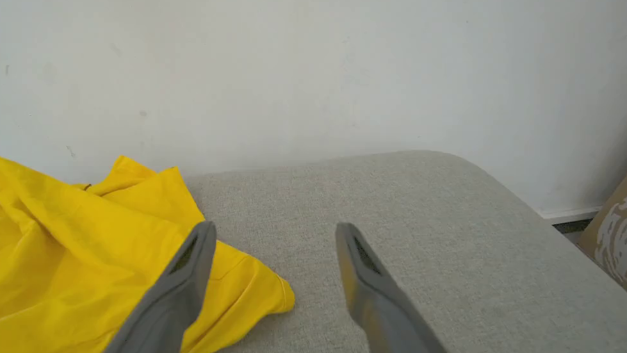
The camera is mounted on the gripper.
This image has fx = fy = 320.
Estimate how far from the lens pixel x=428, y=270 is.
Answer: 254 mm
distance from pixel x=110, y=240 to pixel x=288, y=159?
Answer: 307 mm
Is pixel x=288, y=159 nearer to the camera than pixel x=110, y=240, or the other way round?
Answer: pixel x=110, y=240
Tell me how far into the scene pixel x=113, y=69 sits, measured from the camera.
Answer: 375 mm
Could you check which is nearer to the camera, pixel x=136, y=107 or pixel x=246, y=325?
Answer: pixel x=246, y=325
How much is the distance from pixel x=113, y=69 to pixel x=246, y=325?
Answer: 362 mm
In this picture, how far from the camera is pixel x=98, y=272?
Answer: 224 mm
